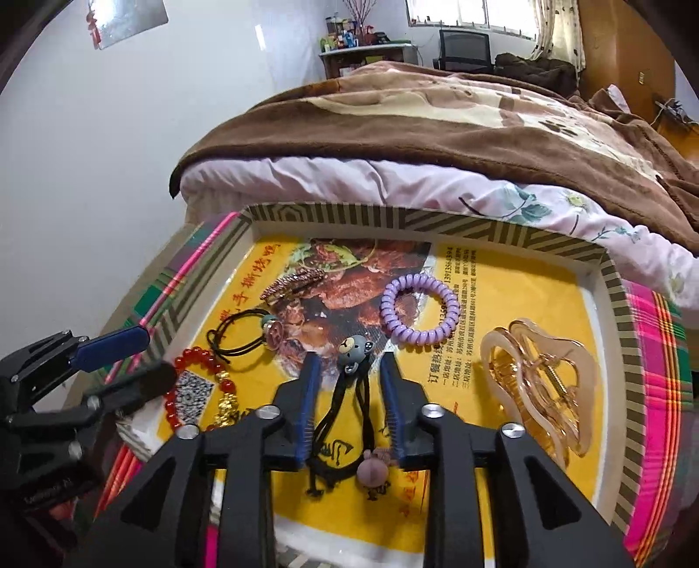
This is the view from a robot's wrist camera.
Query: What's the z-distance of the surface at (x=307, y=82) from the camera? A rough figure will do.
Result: I'd say 1.62 m.
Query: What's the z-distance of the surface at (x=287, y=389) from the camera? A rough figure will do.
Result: I'd say 0.09 m.
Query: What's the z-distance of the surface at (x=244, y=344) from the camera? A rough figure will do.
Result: I'd say 0.18 m.
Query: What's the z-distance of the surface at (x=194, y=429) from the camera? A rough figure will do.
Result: I'd say 0.06 m.
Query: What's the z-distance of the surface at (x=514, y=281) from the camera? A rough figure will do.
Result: I'd say 0.17 m.
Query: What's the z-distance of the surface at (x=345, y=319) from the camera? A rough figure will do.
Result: I'd say 0.18 m.
